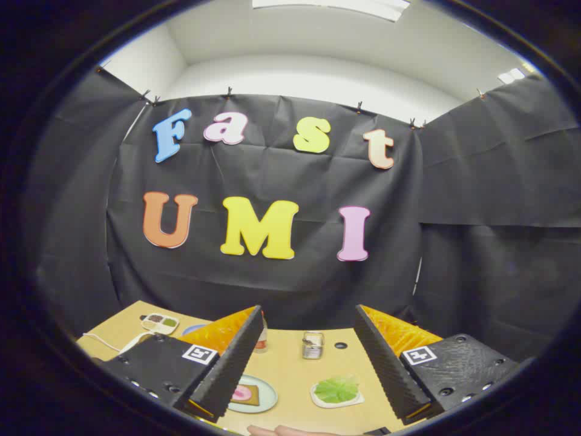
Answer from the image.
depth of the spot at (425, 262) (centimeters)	82.8
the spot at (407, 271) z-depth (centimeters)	87.0
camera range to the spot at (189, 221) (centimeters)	85.0
